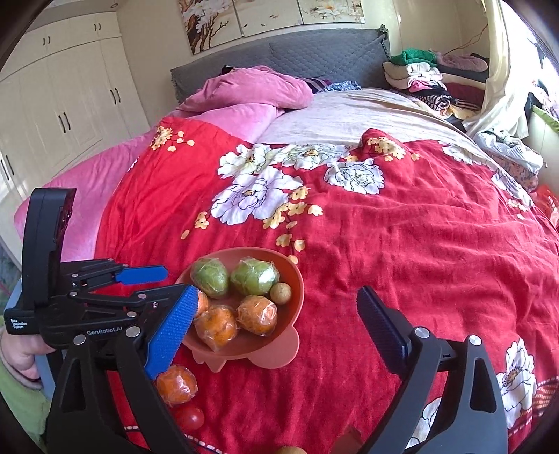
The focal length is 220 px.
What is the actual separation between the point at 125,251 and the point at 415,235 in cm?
46.0

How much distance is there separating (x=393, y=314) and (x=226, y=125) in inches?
22.81

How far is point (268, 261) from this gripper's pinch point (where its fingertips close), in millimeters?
112

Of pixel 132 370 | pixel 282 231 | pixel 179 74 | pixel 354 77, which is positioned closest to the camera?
pixel 132 370

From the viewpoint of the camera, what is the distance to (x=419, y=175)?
312mm

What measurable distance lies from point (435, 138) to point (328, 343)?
64.6 cm

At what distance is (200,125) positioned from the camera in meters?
0.454

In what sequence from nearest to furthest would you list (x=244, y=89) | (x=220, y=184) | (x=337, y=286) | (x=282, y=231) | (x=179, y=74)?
(x=337, y=286) < (x=282, y=231) < (x=220, y=184) < (x=244, y=89) < (x=179, y=74)

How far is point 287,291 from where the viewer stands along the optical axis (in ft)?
0.660

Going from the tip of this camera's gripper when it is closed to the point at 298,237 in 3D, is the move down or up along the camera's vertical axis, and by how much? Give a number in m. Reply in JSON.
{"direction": "up", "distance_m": 0.028}

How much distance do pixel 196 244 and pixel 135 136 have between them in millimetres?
2716

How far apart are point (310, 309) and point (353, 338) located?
0.171 ft

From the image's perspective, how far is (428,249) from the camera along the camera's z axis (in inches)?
7.96

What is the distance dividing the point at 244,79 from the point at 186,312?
917 mm

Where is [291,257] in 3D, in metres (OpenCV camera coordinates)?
(0.017, 0.031, 0.242)

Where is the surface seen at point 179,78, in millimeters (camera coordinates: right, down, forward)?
(-996, -1551, 1627)

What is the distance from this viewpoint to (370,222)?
0.827 feet

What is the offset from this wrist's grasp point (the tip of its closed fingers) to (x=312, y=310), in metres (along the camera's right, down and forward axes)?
(0.032, 0.040, 0.063)

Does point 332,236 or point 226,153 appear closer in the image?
point 332,236

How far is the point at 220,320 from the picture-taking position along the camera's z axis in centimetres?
18.3

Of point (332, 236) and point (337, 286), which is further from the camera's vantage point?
point (332, 236)

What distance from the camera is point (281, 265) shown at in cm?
22.7

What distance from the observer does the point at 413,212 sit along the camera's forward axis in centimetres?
23.5

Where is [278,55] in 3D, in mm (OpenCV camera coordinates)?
(15, -1534, 1428)

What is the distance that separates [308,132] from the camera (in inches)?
24.07

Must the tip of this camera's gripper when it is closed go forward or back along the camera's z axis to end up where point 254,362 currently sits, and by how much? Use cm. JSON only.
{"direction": "forward", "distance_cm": 2.5}

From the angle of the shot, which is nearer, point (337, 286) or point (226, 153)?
point (337, 286)
